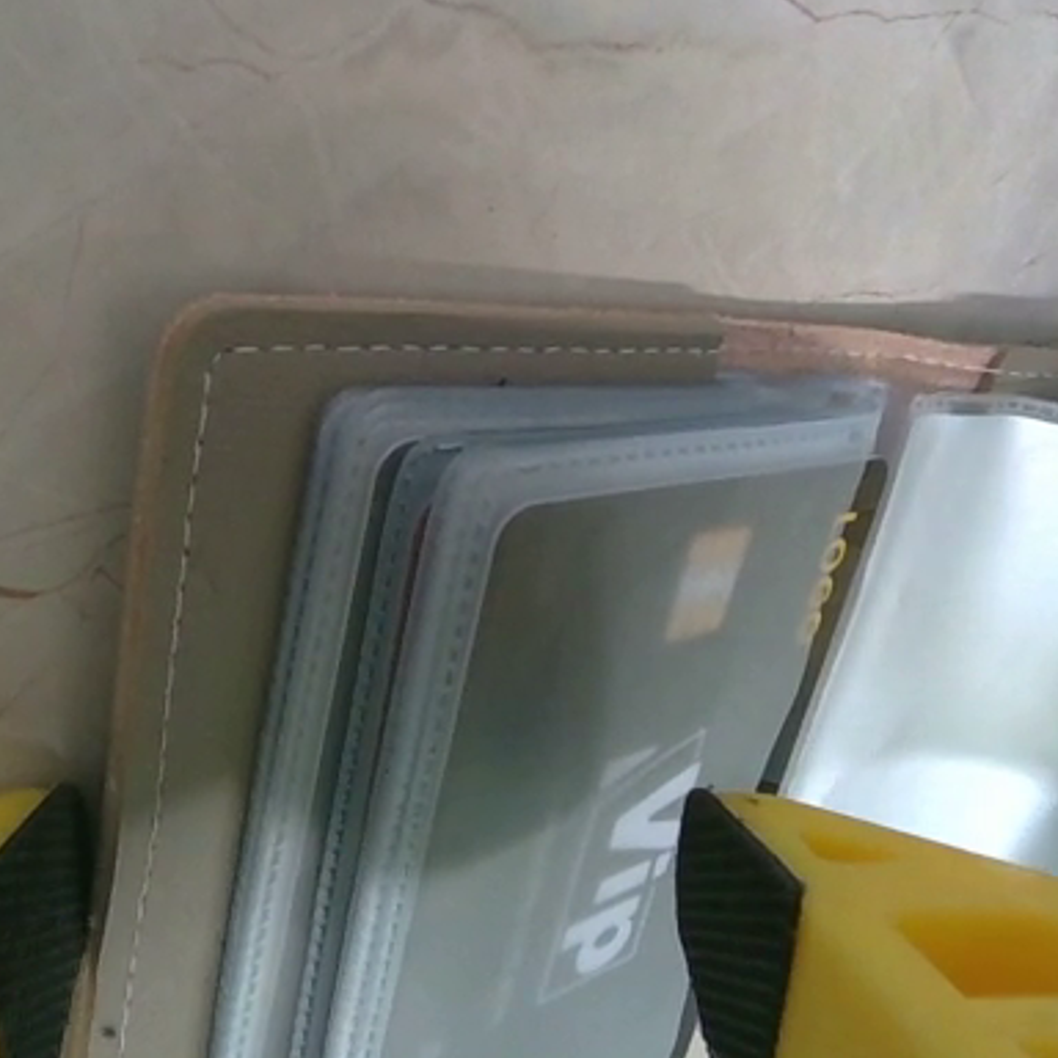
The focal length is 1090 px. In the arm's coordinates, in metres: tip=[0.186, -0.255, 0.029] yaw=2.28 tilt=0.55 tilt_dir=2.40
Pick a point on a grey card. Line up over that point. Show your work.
Grey card: at (615, 739)
Spot straight below the gripper: (384, 848)
Offset right in the picture ≈ 0.024 m
Offset up in the picture ≈ 0.003 m
Picture right, in the arm's axes = (cos(yaw), sin(yaw)) = (cos(2.28), sin(2.28)) = (-0.651, 0.759)
Picture up, in the arm's axes = (-sin(yaw), cos(yaw)) = (-0.759, -0.651)
Move = offset right × picture right + offset up × picture up = 0.024 × (-0.651, 0.759) + 0.003 × (-0.759, -0.651) = (-0.018, 0.016) m
New position = tip + move = (0.186, -0.255) + (-0.018, 0.016) = (0.168, -0.239) m
Distance to move = √((-0.018)² + 0.016²) = 0.024 m
Lined up before the move (within 0.02 m)? 0.024 ≥ 0.02, so no
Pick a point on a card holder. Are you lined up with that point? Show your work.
Card holder: at (172, 604)
Spot straight below the gripper: (384, 848)
Offset right in the picture ≈ -0.013 m
Offset up in the picture ≈ 0.023 m
Picture right, in the arm's axes = (cos(yaw), sin(yaw)) = (cos(2.28), sin(2.28)) = (-0.651, 0.759)
Picture up, in the arm's axes = (-sin(yaw), cos(yaw)) = (-0.759, -0.651)
Move = offset right × picture right + offset up × picture up = -0.013 × (-0.651, 0.759) + 0.023 × (-0.759, -0.651) = (-0.009, -0.025) m
New position = tip + move = (0.186, -0.255) + (-0.009, -0.025) = (0.177, -0.280) m
Distance to move = √((-0.009)² + (-0.025)²) = 0.027 m
Lined up (within 0.02 m)? 0.027 ≥ 0.02, so no
